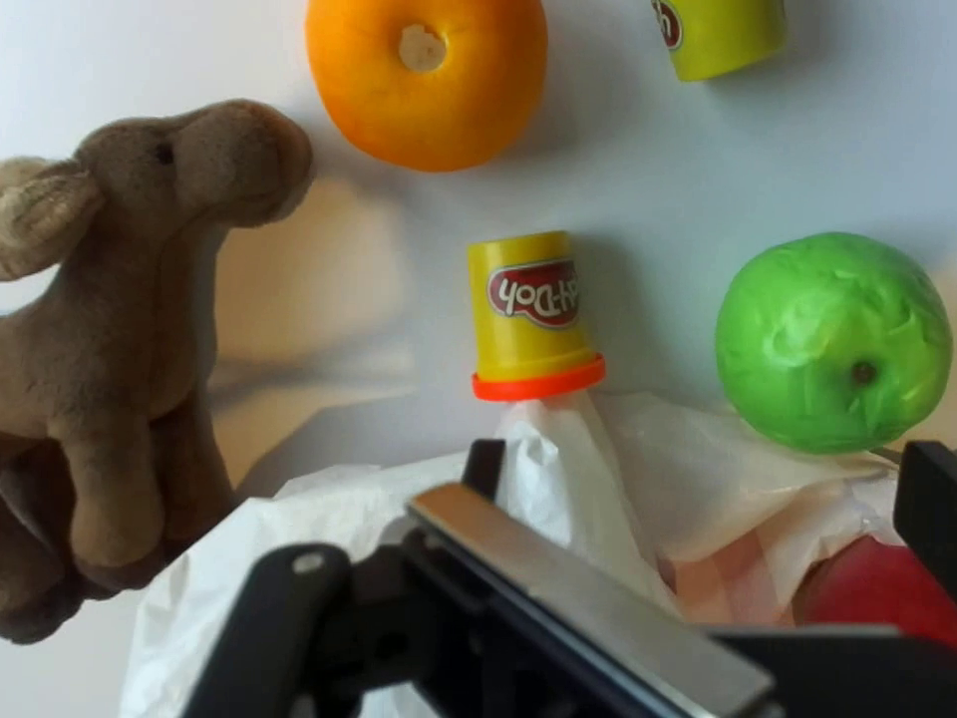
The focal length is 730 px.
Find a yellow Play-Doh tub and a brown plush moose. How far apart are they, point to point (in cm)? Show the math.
Yellow Play-Doh tub: at (529, 309), depth ≈ 25.1 cm
Brown plush moose: at (117, 329), depth ≈ 25.6 cm
Difference in the image plane ≈ 14.5 cm
Depth difference = 25.6 − 25.1 = 0.5 cm
Straight-line distance = √(difference in the image plane² + depth difference²) = √(14.5² + 0.5²) = 14.5 cm
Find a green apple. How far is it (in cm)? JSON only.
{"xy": [833, 343], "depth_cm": 22.1}
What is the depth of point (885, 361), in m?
0.220
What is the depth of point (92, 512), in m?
0.267
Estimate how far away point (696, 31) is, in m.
0.235
